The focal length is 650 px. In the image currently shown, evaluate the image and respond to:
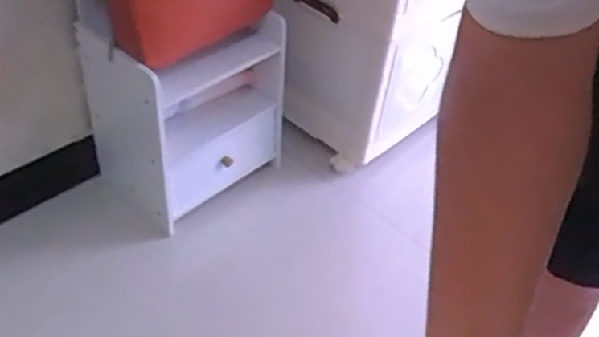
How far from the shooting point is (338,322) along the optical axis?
5.494ft

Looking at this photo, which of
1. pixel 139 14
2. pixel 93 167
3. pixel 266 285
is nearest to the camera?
pixel 139 14

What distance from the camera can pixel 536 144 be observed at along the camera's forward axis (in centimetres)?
39.6

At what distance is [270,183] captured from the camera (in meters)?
1.567

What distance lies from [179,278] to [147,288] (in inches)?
2.99

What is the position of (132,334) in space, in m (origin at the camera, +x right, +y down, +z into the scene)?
(-0.378, 0.374, 1.494)

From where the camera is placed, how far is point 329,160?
4.898 feet

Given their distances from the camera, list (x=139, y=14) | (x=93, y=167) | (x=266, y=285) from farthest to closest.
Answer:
(x=266, y=285), (x=93, y=167), (x=139, y=14)

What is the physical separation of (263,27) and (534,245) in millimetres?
998

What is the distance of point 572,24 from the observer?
354 millimetres

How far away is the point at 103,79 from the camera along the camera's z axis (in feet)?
4.022

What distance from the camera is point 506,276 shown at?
1.282ft

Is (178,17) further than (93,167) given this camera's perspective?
No

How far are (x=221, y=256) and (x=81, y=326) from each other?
341mm

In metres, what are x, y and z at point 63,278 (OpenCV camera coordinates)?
(-0.497, 0.231, 1.387)

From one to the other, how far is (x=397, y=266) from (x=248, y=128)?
23.32 inches

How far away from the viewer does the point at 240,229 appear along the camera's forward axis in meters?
1.563

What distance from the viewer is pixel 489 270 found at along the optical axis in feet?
1.294

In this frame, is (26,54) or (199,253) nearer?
(26,54)

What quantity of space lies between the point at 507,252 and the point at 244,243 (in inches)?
47.85

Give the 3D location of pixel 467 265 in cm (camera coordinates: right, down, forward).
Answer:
(10.2, 5.9, 39.8)

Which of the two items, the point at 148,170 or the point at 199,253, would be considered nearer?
the point at 148,170

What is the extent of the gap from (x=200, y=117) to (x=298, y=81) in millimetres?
228
